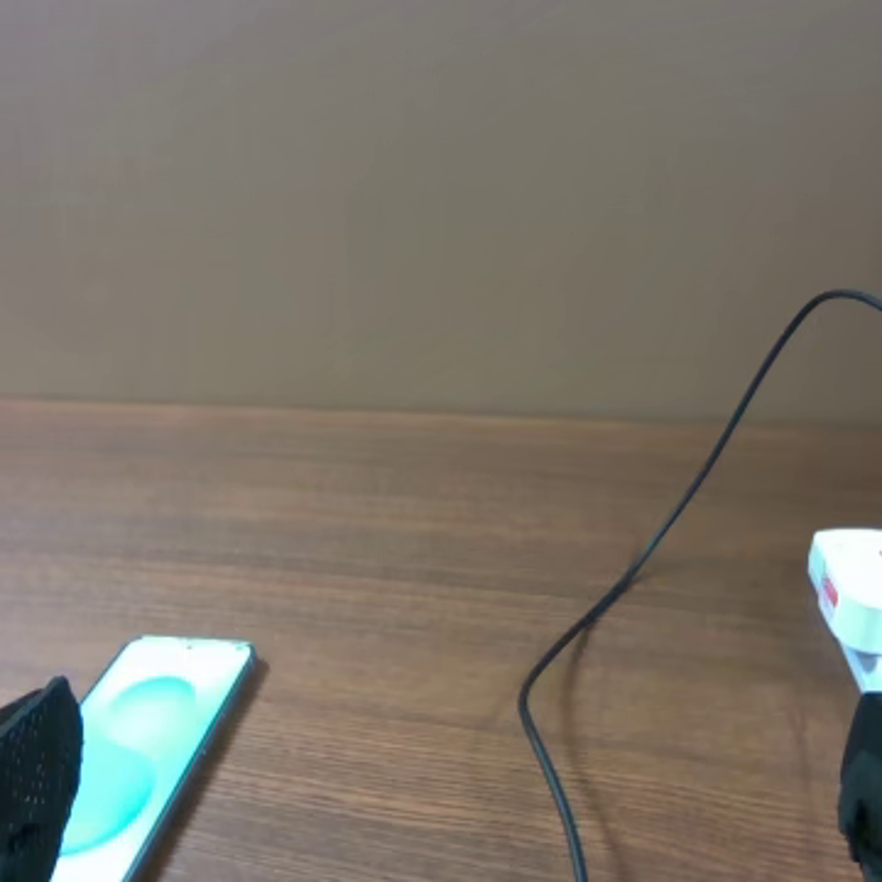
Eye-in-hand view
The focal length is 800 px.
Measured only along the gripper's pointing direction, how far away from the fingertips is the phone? 20.2 cm.
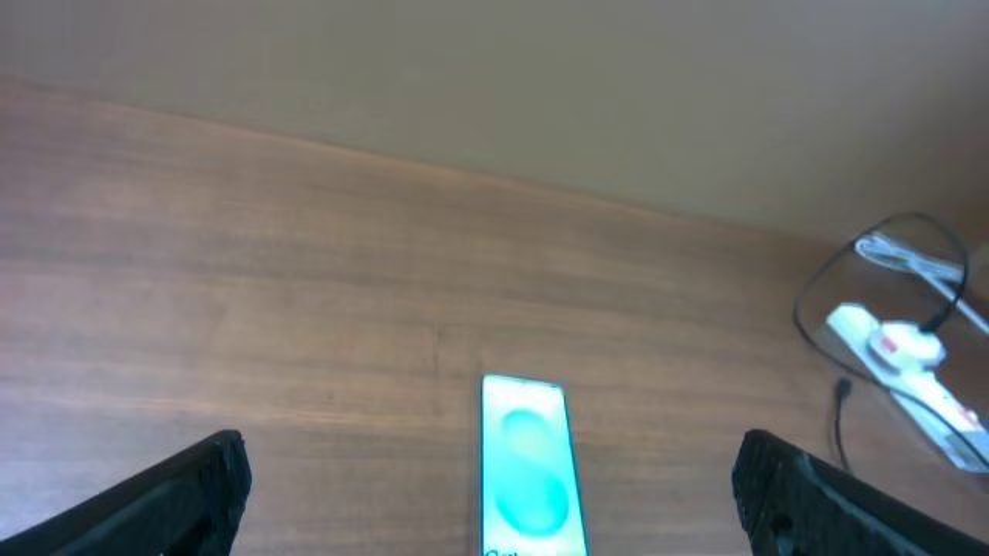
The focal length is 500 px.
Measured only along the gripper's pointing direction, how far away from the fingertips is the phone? 16.4 cm.
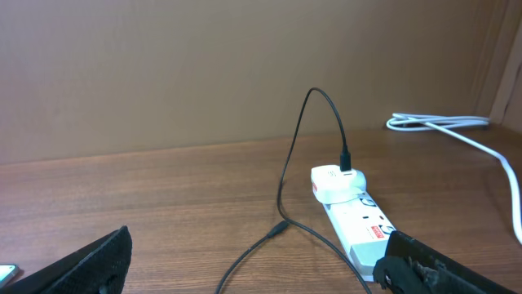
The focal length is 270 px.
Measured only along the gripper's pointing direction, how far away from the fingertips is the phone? 16.2 cm.
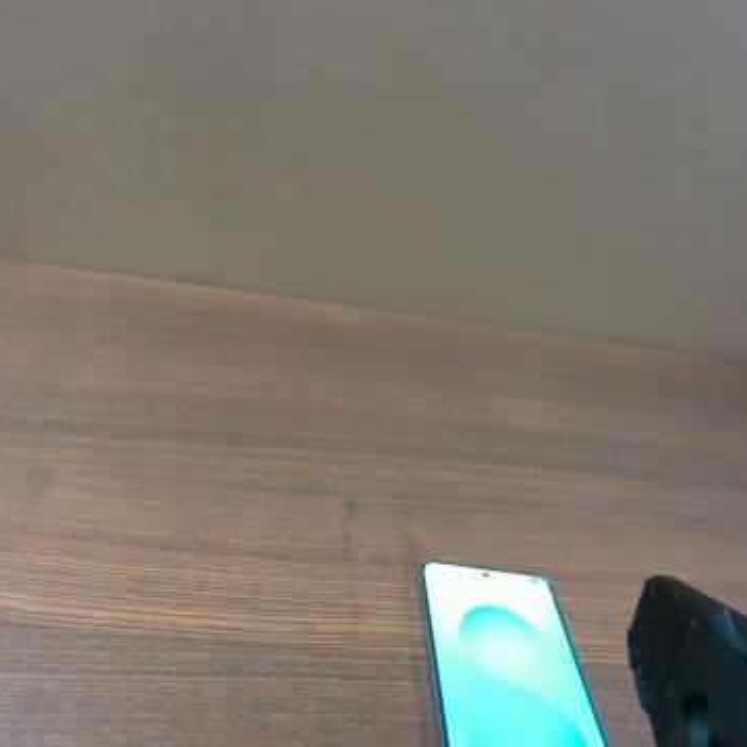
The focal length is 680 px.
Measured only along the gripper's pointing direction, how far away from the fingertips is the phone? 13.3 cm.
